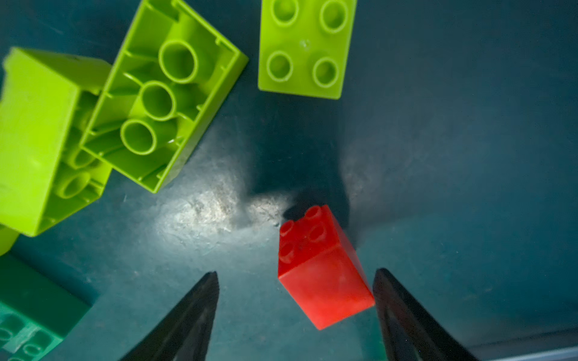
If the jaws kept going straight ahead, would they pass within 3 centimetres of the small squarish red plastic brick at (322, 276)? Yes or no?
Yes.
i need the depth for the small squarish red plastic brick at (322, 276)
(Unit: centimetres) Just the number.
9.0
